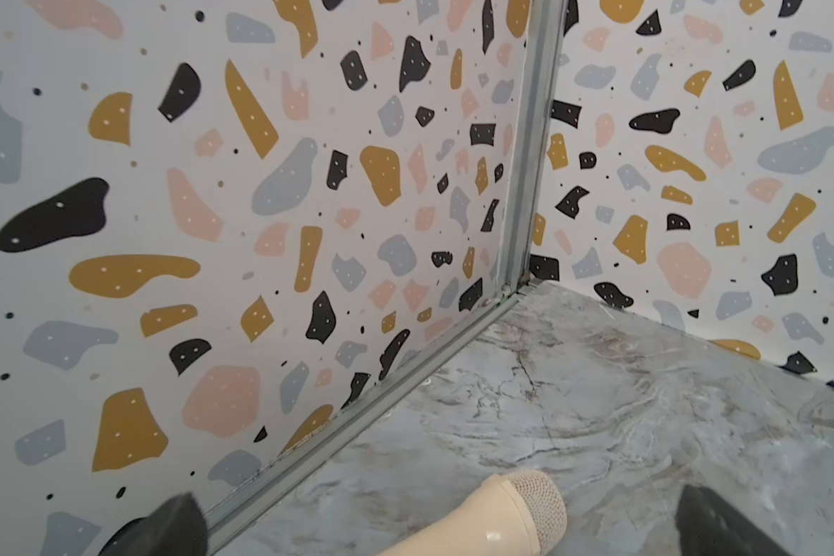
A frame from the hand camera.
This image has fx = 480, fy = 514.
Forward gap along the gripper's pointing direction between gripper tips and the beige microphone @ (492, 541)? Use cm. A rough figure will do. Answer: 10 cm.
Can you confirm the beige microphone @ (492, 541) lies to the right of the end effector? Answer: Yes.
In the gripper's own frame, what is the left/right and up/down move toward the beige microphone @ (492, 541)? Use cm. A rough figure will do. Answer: Right: 2 cm, down: 15 cm.
